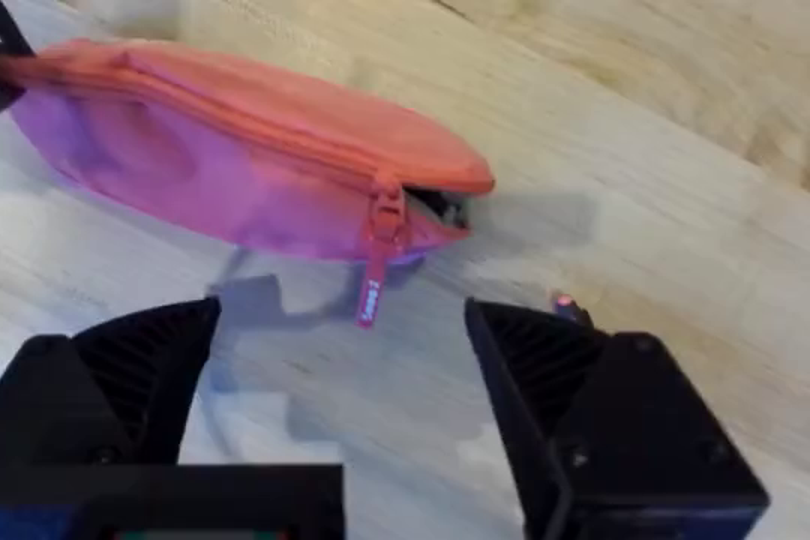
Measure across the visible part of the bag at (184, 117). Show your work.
Physical size ≈ 17.2 cm
Edges: (46, 49), (441, 245)
Size in the image = √((441 − 46)² + (245 − 49)²) = 441 px
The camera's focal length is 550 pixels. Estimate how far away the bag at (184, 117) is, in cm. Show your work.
Distance from the camera = focal length × physical size ÷ size in the image = 550 × 17.2 ÷ 441 = 21.5 cm
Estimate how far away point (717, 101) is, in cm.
29.6
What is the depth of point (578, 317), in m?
0.295
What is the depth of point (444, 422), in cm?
30.8
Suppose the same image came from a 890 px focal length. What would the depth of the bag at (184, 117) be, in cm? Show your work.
Distance from the camera = focal length × physical size ÷ size in the image = 890 × 17.2 ÷ 441 = 34.7 cm
